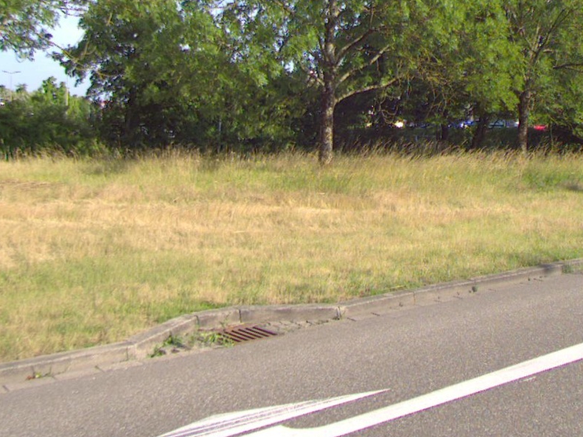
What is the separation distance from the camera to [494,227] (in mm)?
12261

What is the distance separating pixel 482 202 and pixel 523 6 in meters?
13.4

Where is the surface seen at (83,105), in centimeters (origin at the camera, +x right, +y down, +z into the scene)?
(-847, -447, 3011)

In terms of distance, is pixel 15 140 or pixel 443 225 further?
pixel 15 140

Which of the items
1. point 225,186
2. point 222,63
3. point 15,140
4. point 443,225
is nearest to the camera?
point 443,225

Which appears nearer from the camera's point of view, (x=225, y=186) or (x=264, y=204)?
(x=264, y=204)

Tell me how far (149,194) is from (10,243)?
13.9 ft

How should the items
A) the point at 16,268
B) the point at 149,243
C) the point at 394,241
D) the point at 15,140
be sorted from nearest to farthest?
the point at 16,268
the point at 149,243
the point at 394,241
the point at 15,140

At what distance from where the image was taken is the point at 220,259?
8.93m

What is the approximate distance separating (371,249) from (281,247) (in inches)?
47.5

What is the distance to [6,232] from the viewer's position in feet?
32.4

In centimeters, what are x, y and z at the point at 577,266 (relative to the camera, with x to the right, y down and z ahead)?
(360, 58, 915)

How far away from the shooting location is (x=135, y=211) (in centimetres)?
1172

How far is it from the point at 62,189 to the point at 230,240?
14.7 ft

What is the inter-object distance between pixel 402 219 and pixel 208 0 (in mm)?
8643

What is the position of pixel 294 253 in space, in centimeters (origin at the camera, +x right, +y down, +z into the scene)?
(5, 42, 927)

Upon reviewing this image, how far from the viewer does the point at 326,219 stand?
41.0 feet

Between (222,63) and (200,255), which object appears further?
(222,63)

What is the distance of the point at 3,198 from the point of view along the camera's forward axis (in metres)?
11.7

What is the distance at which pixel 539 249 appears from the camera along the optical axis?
9.48 m

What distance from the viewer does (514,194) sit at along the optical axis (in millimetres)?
16746

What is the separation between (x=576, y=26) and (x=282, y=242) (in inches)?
748

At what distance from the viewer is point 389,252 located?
31.2 feet
